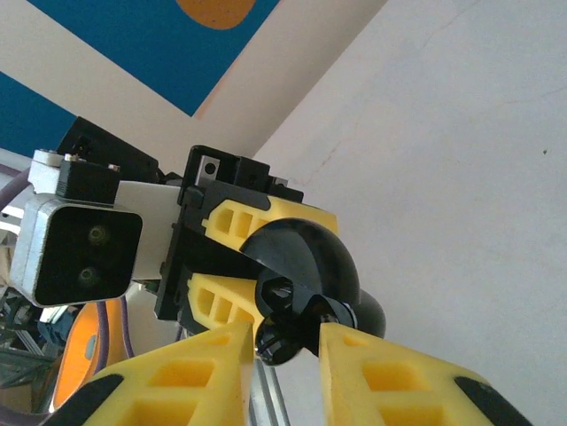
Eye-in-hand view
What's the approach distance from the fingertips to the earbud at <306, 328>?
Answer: 1.3 cm
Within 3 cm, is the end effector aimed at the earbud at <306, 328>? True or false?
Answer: true
